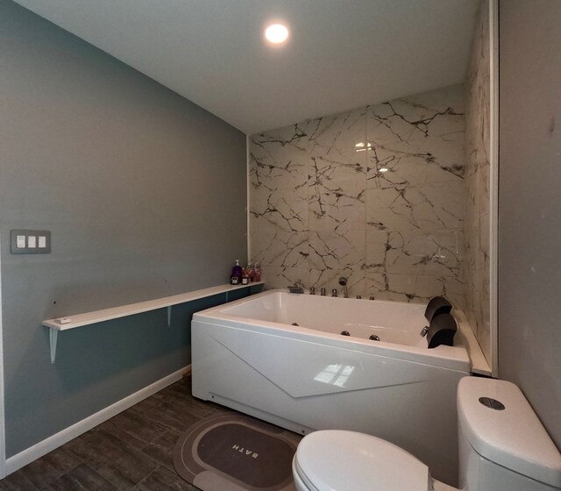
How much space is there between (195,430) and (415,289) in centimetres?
200

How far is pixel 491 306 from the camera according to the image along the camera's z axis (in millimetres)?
1179

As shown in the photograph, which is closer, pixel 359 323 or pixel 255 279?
pixel 359 323

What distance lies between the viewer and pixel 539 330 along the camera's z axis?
2.51 feet

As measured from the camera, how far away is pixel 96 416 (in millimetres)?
1659

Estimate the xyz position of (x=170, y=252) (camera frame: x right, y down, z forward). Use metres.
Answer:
(-0.91, 0.06, 2.15)

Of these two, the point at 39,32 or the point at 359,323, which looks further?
the point at 359,323

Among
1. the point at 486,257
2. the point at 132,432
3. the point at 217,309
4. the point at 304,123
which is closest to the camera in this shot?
the point at 486,257

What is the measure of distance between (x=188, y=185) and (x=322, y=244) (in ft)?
4.64

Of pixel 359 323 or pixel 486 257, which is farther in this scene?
pixel 359 323

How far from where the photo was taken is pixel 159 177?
80.7 inches

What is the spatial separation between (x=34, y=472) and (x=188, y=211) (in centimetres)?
181

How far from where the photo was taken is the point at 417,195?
89.4 inches

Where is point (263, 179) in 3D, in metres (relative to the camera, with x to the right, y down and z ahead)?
(-0.20, -0.77, 3.03)

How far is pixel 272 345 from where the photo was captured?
1.65 metres

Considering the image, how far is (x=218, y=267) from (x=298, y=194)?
1156mm

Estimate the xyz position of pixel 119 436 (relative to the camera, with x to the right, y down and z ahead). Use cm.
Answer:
(-97, 115, 157)

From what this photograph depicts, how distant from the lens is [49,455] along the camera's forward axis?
142 centimetres

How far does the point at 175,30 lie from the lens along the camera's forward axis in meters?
1.55

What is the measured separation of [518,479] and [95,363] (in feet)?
6.76

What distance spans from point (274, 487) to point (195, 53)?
2562 millimetres

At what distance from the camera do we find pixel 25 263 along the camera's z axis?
136cm

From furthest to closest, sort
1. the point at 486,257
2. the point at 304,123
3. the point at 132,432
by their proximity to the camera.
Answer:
the point at 304,123 → the point at 132,432 → the point at 486,257
